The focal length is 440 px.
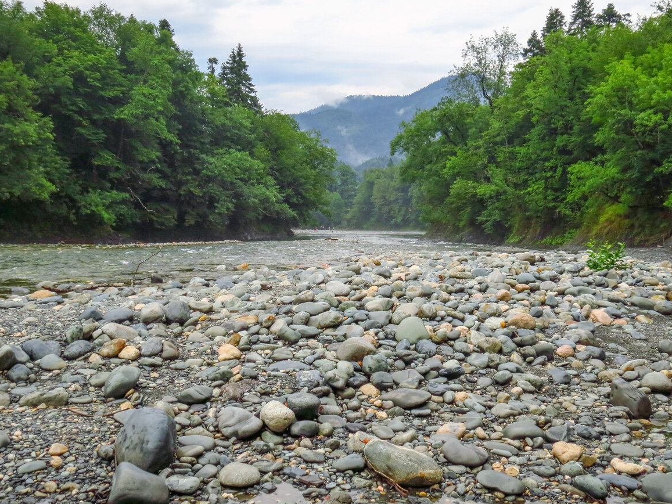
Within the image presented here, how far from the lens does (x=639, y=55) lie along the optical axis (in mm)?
18413

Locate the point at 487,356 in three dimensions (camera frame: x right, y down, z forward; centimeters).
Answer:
(134, 93, 387)

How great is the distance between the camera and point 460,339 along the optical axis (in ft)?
13.9

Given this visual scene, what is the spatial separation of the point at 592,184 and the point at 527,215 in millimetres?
7010

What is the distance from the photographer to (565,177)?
2153cm

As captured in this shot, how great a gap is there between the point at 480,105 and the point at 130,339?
3067cm

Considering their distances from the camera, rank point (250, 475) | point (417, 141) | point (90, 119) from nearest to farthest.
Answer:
1. point (250, 475)
2. point (90, 119)
3. point (417, 141)

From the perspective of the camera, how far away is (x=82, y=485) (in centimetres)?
224

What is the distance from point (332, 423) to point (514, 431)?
46.2 inches

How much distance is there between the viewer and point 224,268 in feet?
33.5

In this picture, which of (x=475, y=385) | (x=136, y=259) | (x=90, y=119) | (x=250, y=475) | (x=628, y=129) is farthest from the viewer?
(x=90, y=119)

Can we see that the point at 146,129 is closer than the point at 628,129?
No

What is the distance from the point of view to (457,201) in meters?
27.8

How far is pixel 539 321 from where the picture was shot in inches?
182

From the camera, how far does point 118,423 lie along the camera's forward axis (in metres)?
2.82

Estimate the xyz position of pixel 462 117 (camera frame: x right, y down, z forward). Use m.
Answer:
(8.76, -9.34, 30.12)

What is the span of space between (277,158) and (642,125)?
29.1 m

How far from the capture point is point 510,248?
63.3 ft

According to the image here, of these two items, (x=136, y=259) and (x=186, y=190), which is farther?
(x=186, y=190)

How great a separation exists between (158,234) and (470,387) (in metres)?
25.5

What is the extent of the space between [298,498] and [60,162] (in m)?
21.4

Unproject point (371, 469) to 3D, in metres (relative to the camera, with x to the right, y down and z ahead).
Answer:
(0.20, 1.22, 2.46)
